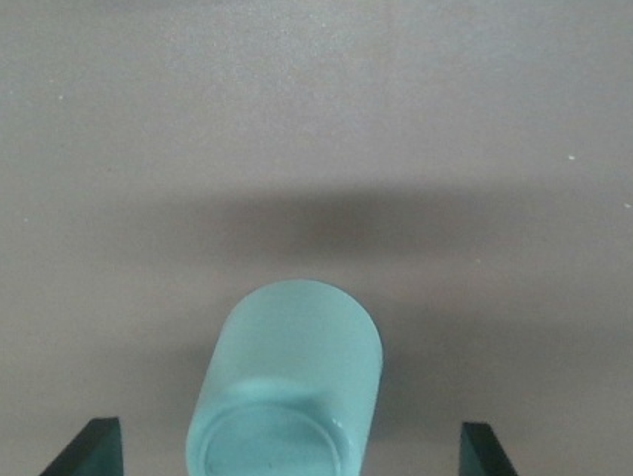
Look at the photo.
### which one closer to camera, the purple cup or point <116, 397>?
No purple cup in view

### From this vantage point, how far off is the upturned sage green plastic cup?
17.8 centimetres

